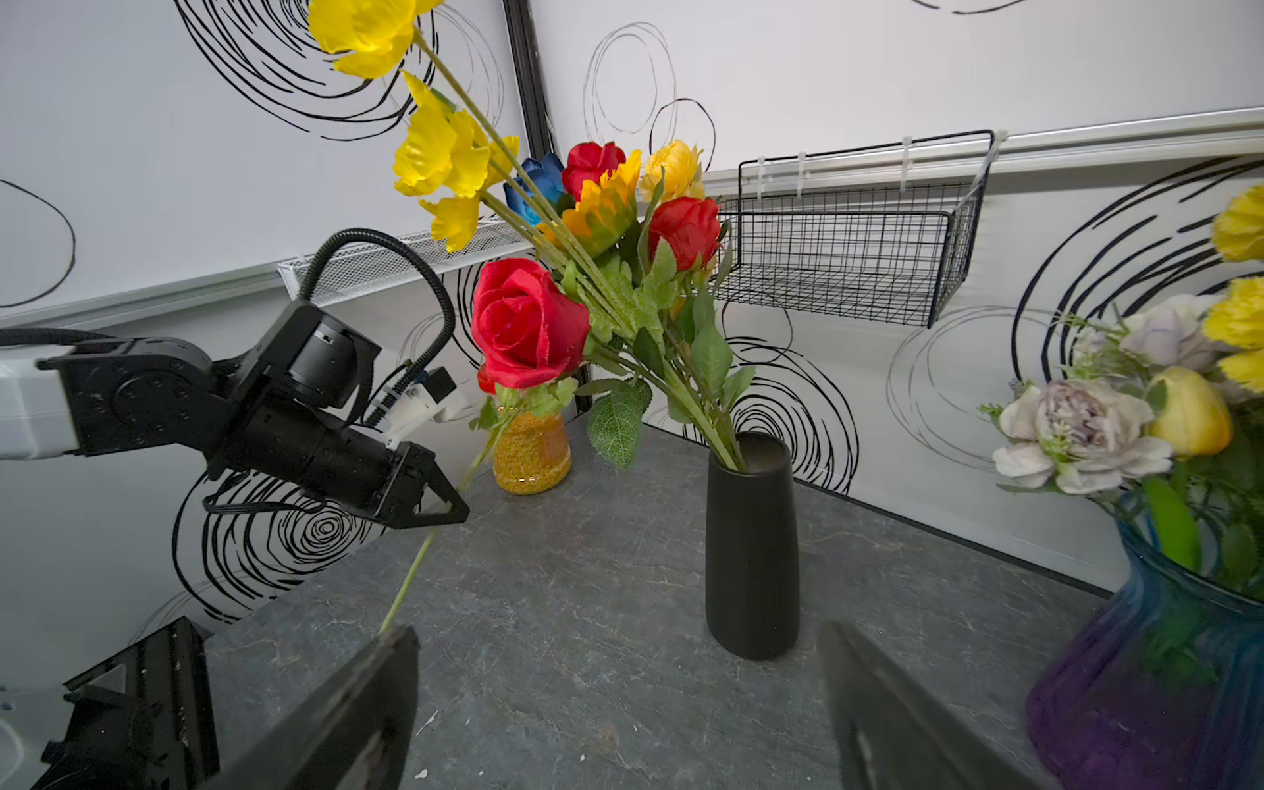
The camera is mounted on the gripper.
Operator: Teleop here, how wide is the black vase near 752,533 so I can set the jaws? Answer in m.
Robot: About 0.083 meters across.
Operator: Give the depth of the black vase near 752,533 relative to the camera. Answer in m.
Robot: The black vase near 752,533 sits about 0.385 meters away.
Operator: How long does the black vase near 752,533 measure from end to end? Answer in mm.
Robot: Around 214 millimeters, longest side.
